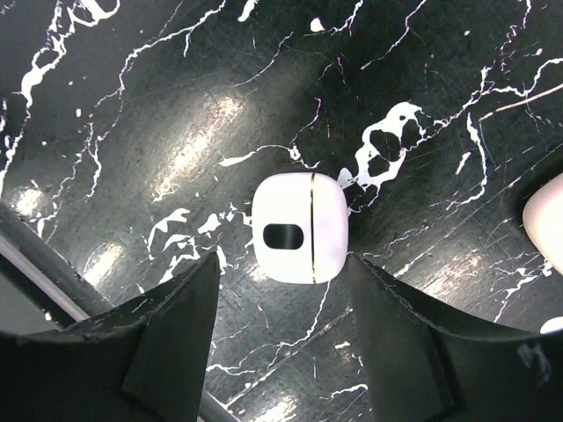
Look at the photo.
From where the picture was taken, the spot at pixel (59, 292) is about 9 inches away.
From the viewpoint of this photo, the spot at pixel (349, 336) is 7 inches away.
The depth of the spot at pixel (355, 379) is 8 inches.
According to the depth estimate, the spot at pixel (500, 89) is 6 inches from the camera.
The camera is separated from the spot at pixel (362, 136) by 6 inches.
